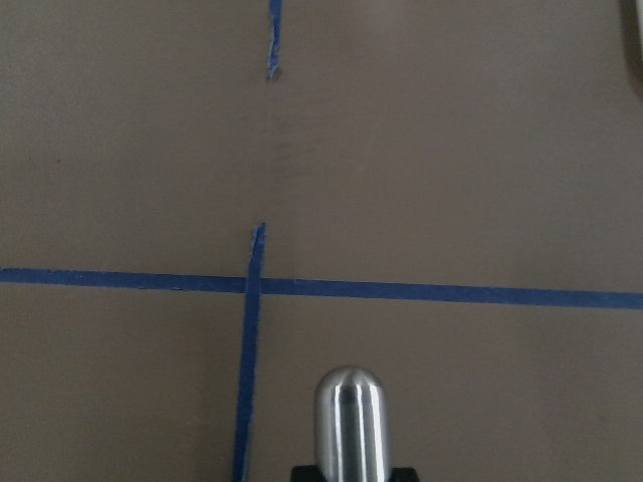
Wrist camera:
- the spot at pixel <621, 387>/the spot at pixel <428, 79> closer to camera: the spot at pixel <621, 387>
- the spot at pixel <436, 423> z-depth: 27 cm
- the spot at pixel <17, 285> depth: 30 cm
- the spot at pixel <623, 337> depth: 27 cm
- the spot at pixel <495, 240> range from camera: 29 cm
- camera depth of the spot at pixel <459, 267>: 29 cm
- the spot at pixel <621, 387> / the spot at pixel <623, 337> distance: 3 cm
